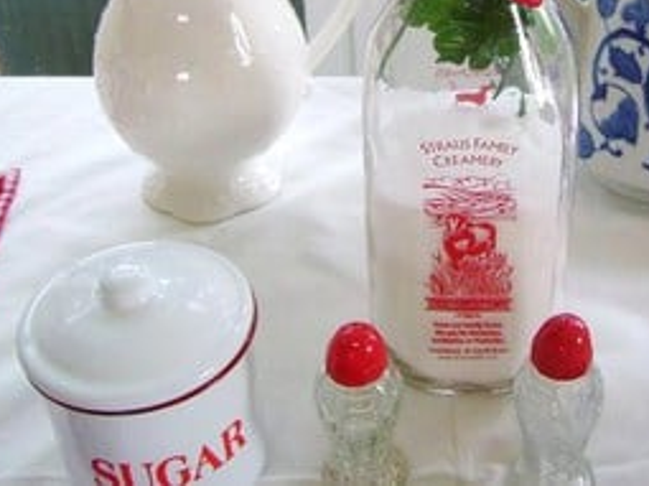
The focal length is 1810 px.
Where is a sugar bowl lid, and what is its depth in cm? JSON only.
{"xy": [136, 326], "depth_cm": 79.6}
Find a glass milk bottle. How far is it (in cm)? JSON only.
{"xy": [467, 174], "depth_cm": 86.7}
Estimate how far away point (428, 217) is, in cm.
87.3
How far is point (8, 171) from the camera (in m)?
1.052
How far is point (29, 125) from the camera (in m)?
1.104
